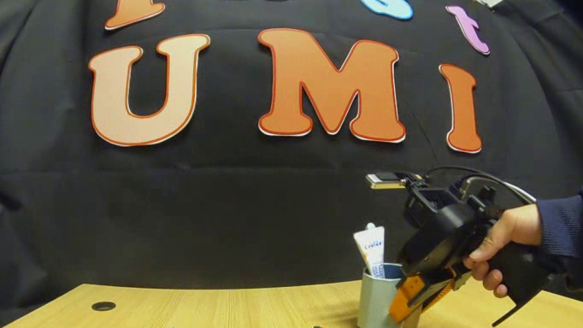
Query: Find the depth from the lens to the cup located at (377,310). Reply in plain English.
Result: The depth at the cup located at (377,310) is 36.5 cm.
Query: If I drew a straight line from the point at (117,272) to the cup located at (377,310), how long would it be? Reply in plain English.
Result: Measured point to point, the point at (117,272) and the cup located at (377,310) are 62.6 cm apart.
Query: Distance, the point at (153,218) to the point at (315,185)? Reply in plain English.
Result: The distance of the point at (153,218) from the point at (315,185) is about 40.0 cm.
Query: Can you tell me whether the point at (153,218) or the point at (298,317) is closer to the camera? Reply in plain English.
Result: Of the point at (153,218) and the point at (298,317), the shallower in depth is the point at (298,317).
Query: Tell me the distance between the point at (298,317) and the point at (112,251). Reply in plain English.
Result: The distance separating the point at (298,317) and the point at (112,251) is roughly 49.6 cm.
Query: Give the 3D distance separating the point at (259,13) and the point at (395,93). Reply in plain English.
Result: Going straight from the point at (259,13) to the point at (395,93) covers 44.3 cm.
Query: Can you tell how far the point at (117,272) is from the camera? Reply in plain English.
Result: The point at (117,272) has a depth from the camera of 54.7 cm.
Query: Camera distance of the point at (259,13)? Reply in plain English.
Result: The z-distance from the camera to the point at (259,13) is 66.5 cm.
